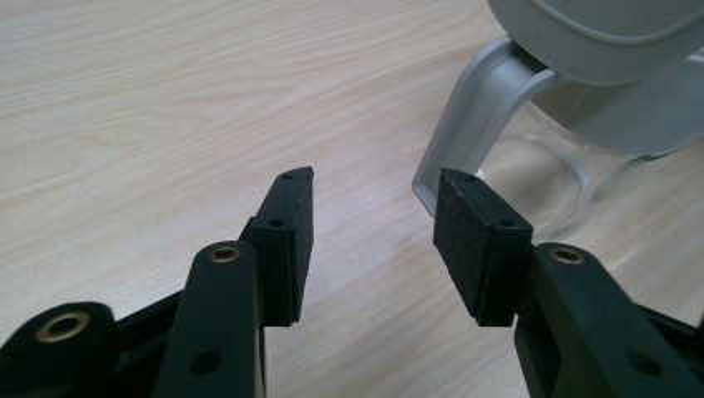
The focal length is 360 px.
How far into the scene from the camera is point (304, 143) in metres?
0.21

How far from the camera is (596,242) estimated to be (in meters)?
0.18

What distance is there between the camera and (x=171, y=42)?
0.828ft

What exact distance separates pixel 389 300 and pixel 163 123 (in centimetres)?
15.9

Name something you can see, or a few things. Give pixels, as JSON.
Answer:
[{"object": "clear container wall", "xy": [565, 174]}]

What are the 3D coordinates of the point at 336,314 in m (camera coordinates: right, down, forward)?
(-0.007, 0.048, 0.150)

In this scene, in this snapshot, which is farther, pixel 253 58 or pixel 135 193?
pixel 253 58

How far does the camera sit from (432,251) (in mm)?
172

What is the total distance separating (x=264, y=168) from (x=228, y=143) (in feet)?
0.09

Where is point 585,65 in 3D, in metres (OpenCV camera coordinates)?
(0.063, -0.036, 0.097)

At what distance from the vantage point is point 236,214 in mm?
174

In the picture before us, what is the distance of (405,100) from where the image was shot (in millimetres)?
238

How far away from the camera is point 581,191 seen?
8.04 inches

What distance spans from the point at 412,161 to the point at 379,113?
0.04 m

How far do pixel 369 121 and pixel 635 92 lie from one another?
13.7 centimetres

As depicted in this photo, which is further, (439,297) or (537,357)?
(439,297)

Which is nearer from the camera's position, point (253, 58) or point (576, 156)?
point (576, 156)

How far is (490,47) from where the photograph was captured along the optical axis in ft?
0.39
